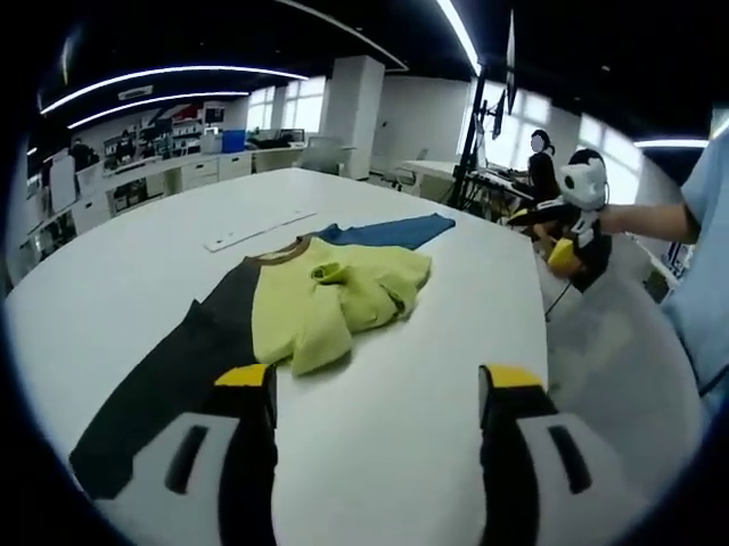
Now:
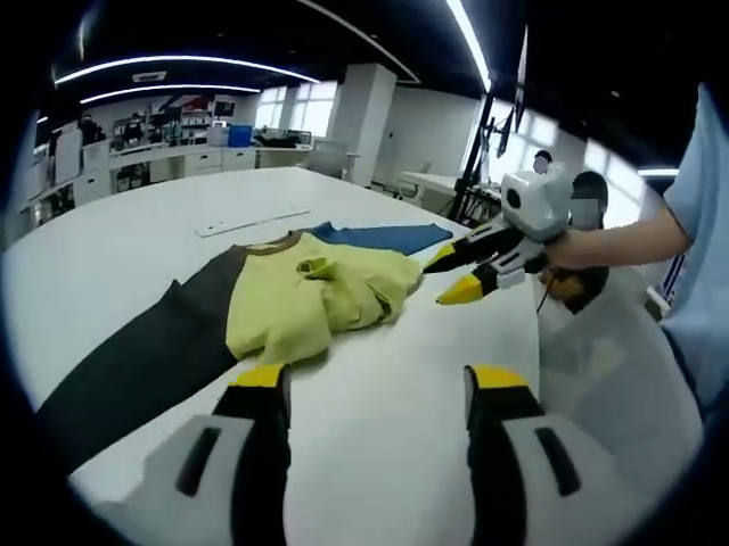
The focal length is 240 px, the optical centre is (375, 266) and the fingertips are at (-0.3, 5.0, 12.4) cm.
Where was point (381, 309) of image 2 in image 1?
[395, 307]
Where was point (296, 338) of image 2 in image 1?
[320, 343]
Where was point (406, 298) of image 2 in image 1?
[417, 293]
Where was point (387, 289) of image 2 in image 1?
[398, 286]
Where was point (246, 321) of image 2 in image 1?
[270, 332]
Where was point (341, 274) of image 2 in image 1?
[353, 277]
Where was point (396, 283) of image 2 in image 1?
[406, 280]
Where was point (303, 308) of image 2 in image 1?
[322, 314]
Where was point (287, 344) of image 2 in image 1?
[313, 349]
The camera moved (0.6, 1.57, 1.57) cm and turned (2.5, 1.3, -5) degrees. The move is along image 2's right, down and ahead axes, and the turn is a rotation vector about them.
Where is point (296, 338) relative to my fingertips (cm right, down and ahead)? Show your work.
Match in image 1: (320, 343)
Lens distortion: small
Corrected for the turn = (320, 343) rotated by (-2.5, -1.3, 5) degrees = (306, 350)
Disparity in y = 350 - 338 = 12 px
Pixels from centre = 350 - 266 = 84 px
Depth = (focal length * move down - pixels from centre * move ahead) / disparity = (240 * 1.57 - 84 * 1.57) / 12 = (376.8 - 131.88) / 12 = 244.92 / 12 = 20.4 cm
Right of the camera ≈ -7.2 cm
Down from the camera ≈ 6.6 cm
Offset = (right, down, depth) - fingertips = (-7.2, 6.6, 20.4) - (-0.3, 5.0, 12.4) = (-6.9, 1.6, 8.0) cm
If I closed now, would that point be between the fingertips? no
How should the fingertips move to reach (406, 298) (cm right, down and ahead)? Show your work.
Match in image 1: (417, 293)
Lens distortion: small
Corrected for the turn = (417, 293) rotated by (-2.5, -1.3, 5) degrees = (409, 307)
Disparity in y = 307 - 298 = 9 px, too small to triangulate
Depth by eye ≈ 34.7 cm
Right of the camera = (x - centre x) * depth / focal length = (406 - 375) * 34.7 / 240 = 4.5 cm
Down from the camera = (y - centre y) * depth / focal length = (298 - 266) * 34.7 / 240 = 4.6 cm
Offset = (right, down, depth) - fingertips = (4.5, 4.6, 34.7) - (-0.3, 5.0, 12.4) = (4.8, -0.4, 22.3) cm
If I closed now, would that point be between the fingertips? no
